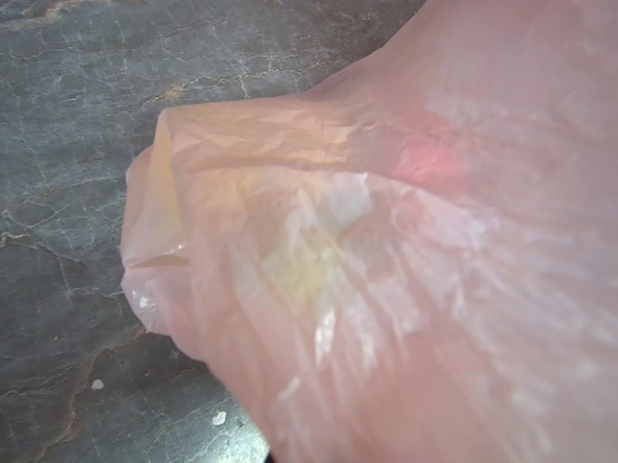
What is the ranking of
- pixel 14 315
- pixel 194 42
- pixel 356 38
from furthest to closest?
pixel 356 38
pixel 194 42
pixel 14 315

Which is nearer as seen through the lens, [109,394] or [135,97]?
[109,394]

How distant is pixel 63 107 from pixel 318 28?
25.2 centimetres

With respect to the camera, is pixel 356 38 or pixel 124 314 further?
pixel 356 38

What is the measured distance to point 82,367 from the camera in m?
0.17

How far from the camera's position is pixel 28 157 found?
188 mm

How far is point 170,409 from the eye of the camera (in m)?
0.17

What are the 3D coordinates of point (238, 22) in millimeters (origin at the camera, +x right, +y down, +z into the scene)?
(-72, -200, 265)

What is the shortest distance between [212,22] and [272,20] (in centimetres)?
6.3

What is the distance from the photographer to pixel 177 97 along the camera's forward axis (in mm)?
229

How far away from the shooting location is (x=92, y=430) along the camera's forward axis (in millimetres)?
161

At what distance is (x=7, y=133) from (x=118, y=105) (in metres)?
0.07

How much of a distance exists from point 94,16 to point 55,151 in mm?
126

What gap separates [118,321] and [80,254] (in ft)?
0.17

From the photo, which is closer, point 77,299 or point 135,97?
point 77,299

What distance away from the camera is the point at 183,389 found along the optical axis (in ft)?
0.58

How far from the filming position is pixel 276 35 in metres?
0.27

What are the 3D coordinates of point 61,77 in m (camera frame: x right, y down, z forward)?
(-0.198, -0.115, 0.208)

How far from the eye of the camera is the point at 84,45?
21.9 centimetres

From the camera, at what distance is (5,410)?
0.15m

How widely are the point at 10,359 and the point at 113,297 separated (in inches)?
2.35

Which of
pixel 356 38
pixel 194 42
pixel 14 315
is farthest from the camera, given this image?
pixel 356 38

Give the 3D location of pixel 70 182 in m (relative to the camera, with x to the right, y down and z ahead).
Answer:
(-0.175, -0.034, 0.191)
